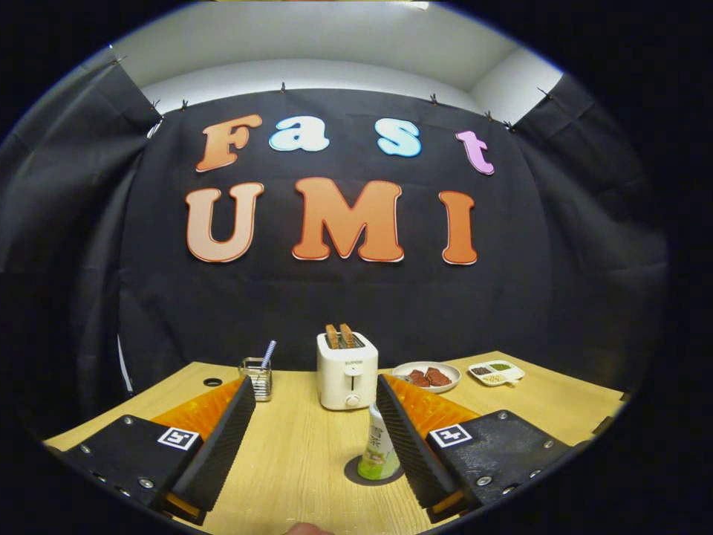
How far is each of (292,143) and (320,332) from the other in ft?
2.456

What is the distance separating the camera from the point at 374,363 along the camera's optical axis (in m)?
0.443

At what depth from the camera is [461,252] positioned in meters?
0.790

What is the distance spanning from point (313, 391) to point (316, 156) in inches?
32.37

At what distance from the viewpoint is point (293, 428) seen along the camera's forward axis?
33.7 centimetres

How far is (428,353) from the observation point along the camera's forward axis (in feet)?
2.392

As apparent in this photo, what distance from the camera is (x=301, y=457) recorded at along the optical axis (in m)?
0.252

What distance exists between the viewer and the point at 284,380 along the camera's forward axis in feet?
1.816

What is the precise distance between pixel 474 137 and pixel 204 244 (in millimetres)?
1273

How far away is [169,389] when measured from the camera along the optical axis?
1.298ft

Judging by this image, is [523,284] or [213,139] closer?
[213,139]

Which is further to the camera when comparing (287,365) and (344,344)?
(287,365)

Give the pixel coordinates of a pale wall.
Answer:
(310, 74)

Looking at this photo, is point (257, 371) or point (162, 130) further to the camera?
point (162, 130)

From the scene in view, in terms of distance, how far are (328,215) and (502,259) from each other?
2.210ft

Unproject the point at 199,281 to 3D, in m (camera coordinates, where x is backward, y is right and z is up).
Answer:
(-0.658, -0.496, -0.047)

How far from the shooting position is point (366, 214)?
0.743 meters

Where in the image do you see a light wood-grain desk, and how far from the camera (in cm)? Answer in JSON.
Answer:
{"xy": [295, 453], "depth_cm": 26.1}

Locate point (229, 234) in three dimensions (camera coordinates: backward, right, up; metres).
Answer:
(-0.685, -0.393, 0.124)
